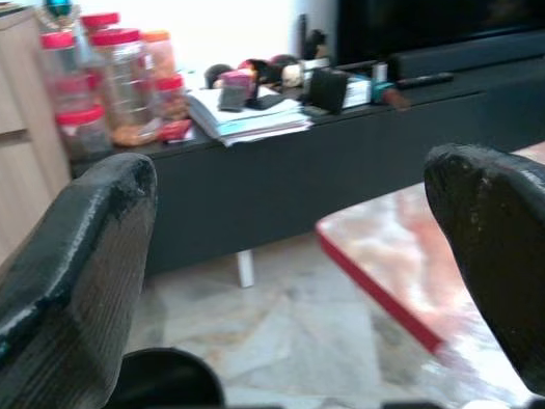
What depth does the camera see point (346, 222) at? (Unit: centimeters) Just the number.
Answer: 36
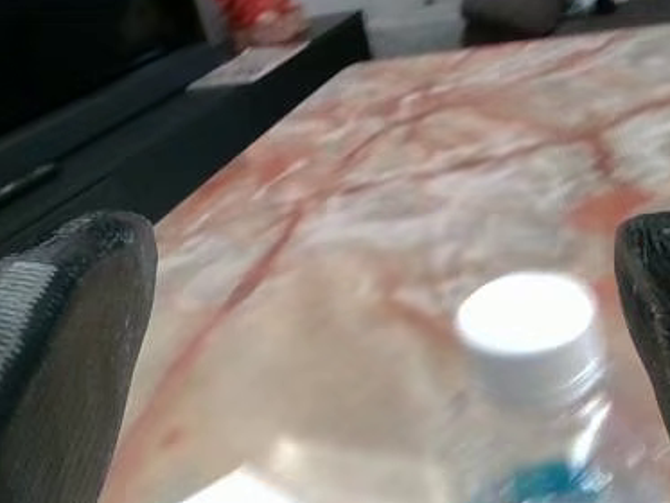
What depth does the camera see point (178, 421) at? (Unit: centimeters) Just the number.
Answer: 38
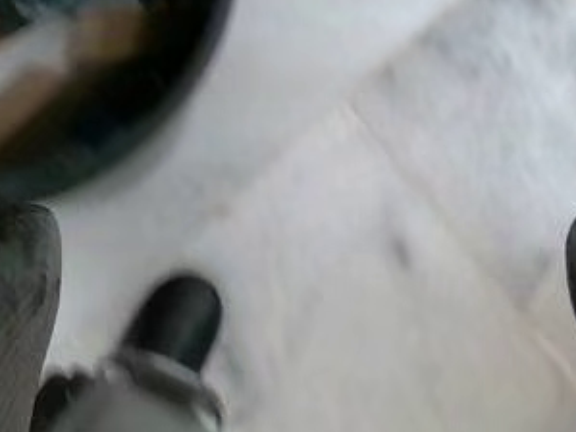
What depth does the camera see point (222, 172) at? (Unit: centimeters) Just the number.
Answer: 65
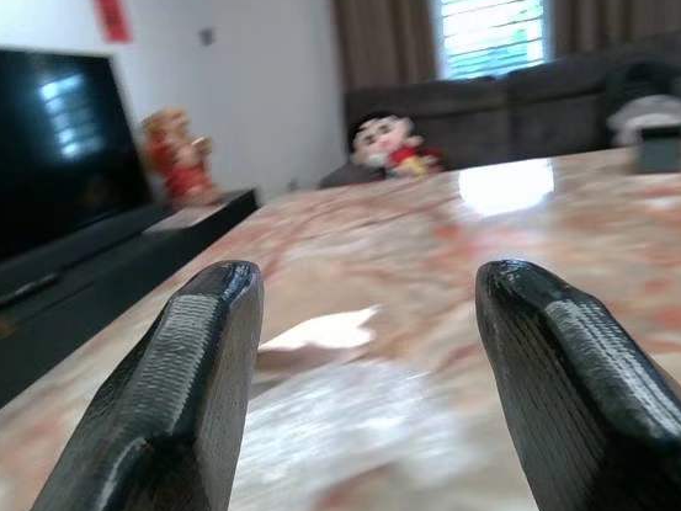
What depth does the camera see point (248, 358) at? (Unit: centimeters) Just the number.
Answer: 9
